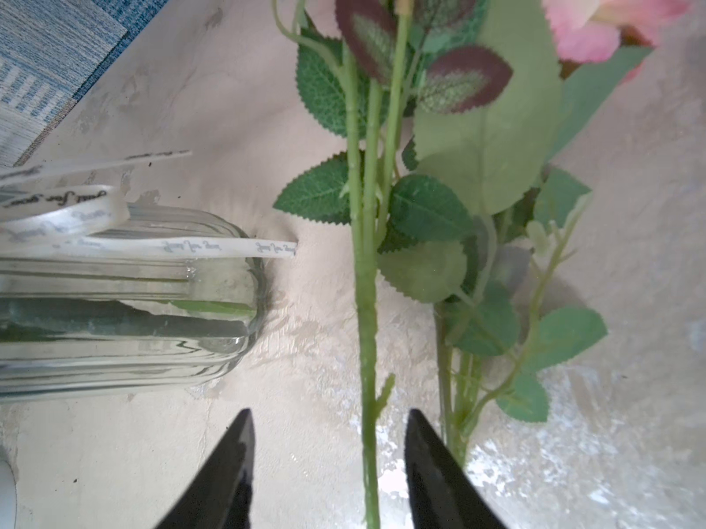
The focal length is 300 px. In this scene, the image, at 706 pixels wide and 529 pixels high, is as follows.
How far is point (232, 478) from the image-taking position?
7.1 cm

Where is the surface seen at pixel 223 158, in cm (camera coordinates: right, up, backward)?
(-10.4, 7.9, -23.2)

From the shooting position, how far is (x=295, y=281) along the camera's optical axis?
0.629 feet

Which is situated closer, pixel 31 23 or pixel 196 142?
pixel 196 142

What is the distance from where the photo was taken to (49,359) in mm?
121

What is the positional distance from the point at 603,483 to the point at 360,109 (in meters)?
0.163

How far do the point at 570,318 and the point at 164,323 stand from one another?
186 mm

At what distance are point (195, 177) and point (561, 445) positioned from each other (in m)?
0.285

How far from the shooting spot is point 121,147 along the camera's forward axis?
0.984ft

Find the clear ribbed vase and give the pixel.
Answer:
(82, 329)

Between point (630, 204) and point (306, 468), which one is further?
point (306, 468)

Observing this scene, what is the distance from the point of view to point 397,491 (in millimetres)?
154

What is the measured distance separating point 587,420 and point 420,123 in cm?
13.0

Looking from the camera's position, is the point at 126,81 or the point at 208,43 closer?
the point at 208,43

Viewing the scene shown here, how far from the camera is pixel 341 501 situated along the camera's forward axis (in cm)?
16.5

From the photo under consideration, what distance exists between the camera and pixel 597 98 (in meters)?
0.106

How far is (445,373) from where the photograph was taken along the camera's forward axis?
14.0 cm

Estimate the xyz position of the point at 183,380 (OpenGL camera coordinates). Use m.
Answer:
(-0.108, -0.069, -0.185)
